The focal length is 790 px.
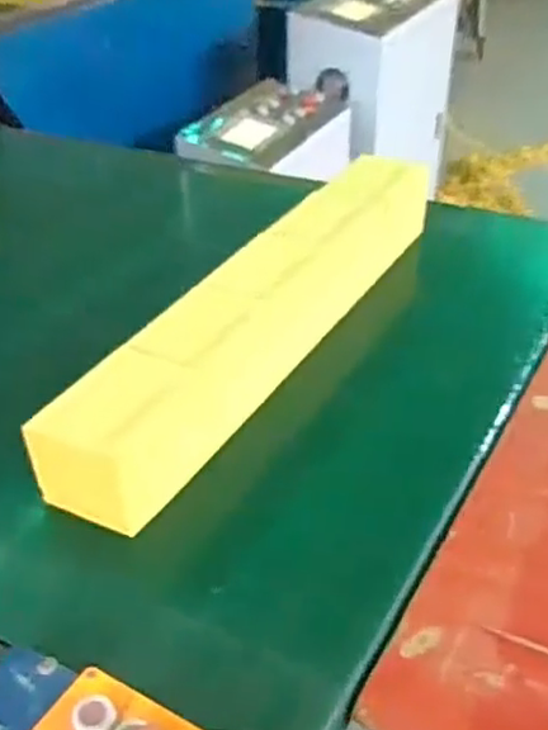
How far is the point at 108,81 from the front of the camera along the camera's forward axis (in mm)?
2609

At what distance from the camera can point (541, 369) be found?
1.015 meters

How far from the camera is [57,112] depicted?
2570 millimetres

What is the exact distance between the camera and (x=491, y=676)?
637 millimetres

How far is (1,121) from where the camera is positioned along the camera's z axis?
198.1cm

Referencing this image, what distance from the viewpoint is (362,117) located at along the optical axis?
7.770 feet

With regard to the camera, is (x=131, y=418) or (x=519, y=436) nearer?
(x=131, y=418)

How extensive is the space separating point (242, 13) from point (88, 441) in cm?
219.2

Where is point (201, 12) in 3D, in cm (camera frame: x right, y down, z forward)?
(-22.3, -102.3, 261.3)

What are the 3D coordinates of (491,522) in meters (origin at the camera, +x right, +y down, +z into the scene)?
(0.223, 0.163, 0.796)

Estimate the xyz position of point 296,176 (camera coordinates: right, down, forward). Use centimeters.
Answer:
(5.2, -43.9, 205.5)

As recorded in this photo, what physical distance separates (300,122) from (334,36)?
327 mm

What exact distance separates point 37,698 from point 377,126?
81.39 inches

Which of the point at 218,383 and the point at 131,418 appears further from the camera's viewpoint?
the point at 218,383

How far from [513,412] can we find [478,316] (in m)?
0.512

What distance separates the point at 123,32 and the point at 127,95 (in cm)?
17.2

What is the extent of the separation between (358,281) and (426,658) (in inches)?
23.94

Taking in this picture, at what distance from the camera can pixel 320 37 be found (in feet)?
7.728

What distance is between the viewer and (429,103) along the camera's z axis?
264.5cm

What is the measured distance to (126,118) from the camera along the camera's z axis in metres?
2.682
